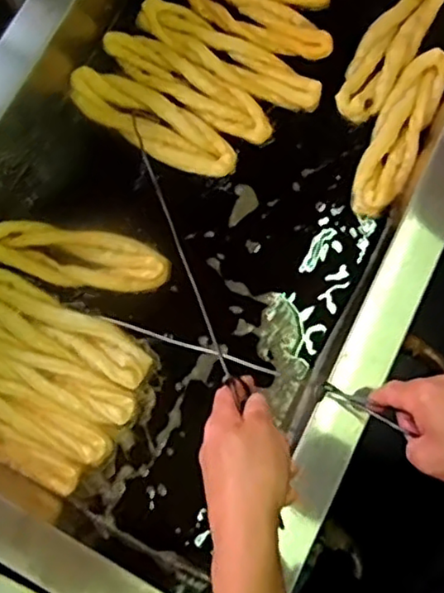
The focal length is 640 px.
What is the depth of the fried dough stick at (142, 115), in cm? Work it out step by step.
Edge pixels: (71, 74), (233, 172)
True span ≈ 25.4 cm
Span in the image = √((233 − 71)² + (172 − 74)²) = 189 px
Distance from the camera = focal length × true span / span in the image = 640 × 25.4 / 189 = 86.0 cm
